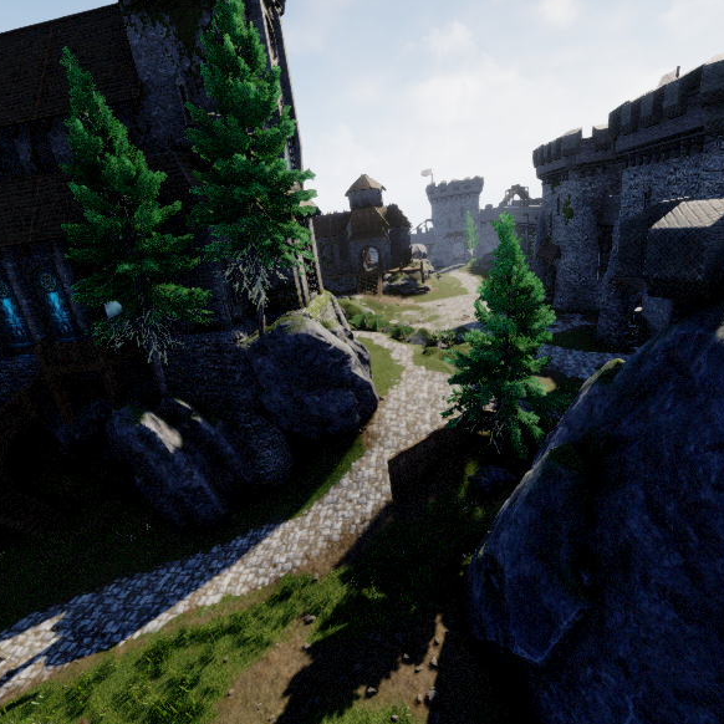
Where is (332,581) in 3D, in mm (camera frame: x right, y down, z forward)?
(-1103, 8185, 15013)

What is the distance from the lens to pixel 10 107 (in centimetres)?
2091

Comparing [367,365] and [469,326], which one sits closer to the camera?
[367,365]

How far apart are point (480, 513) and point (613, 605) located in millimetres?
8560

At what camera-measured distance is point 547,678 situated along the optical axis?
33.6ft

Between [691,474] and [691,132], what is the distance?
76.8 feet

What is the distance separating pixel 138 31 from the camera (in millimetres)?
18915

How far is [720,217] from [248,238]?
14560 mm

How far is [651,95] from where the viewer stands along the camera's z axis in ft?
78.3

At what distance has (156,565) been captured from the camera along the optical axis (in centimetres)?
1717

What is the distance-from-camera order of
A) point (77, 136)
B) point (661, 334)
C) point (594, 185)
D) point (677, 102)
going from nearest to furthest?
1. point (661, 334)
2. point (77, 136)
3. point (677, 102)
4. point (594, 185)

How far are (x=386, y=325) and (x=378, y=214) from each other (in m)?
27.0

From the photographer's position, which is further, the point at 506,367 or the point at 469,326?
the point at 469,326

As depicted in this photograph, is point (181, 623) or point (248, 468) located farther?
point (248, 468)

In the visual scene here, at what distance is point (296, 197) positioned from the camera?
15531mm

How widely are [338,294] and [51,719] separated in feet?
161

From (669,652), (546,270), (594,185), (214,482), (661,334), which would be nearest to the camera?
(669,652)

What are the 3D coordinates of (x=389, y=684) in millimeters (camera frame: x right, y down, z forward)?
(791, 9216, 11561)

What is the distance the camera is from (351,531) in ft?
54.5

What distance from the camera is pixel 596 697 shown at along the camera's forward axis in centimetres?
885

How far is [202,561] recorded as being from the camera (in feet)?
55.9

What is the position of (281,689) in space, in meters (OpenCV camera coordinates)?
(-2.38, 9.69, 11.95)

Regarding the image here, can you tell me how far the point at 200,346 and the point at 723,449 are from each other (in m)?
20.2
